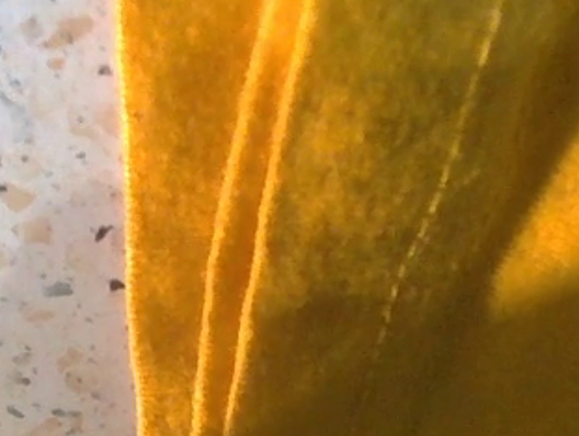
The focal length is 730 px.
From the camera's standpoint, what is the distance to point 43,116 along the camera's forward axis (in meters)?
0.063

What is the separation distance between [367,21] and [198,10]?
1.3 centimetres

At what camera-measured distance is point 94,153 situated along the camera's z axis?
0.065 m

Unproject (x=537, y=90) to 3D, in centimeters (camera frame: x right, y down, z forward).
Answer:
(2.1, -1.1, 6.6)

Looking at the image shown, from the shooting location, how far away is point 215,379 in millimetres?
69

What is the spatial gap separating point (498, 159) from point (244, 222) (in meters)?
0.023

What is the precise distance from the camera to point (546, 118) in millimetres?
68

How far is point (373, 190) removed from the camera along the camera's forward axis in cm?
6.3

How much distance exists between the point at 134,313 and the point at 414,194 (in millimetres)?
28

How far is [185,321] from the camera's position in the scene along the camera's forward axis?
2.70 inches

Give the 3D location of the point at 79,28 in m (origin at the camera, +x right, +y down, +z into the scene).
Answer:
(-0.017, -0.015, 0.061)

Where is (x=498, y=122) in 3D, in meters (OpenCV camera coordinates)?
(0.018, -0.008, 0.064)

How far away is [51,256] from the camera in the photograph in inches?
2.68

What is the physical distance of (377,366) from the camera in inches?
2.67

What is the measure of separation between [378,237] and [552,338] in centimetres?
2.3

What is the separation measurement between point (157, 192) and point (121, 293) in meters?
0.012

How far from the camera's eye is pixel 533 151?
0.226 ft
